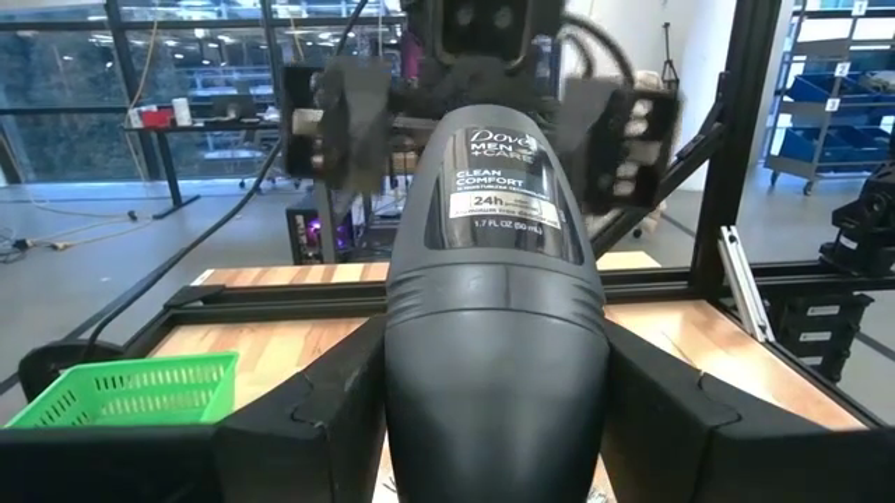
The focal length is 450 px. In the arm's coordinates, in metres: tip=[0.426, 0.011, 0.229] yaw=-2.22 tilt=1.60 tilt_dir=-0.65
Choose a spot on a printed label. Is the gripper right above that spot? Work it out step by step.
Printed label: pixel (498, 189)
Where the gripper would land: (492, 334)
Error right in the image ≈ 0.001 m
Error up in the image ≈ -0.002 m
Image right, in the arm's axes = (cos(yaw), sin(yaw)) = (cos(-2.22), sin(-2.22)) = (-0.605, -0.797)
Image up, in the arm's axes = (-sin(yaw), cos(yaw)) = (0.797, -0.605)
Move = error right × image right + error up × image up = 0.001 × (-0.605, -0.797) + (-0.002) × (0.797, -0.605) = (-0.002, 0.000) m
Goal = tip + move = (0.426, 0.011) + (-0.002, 0.000) = (0.424, 0.011) m
Distance to move = √((-0.002)² + 0.000²) = 0.002 m
Lined up (within 0.02 m)? 0.002 < 0.02, so yes
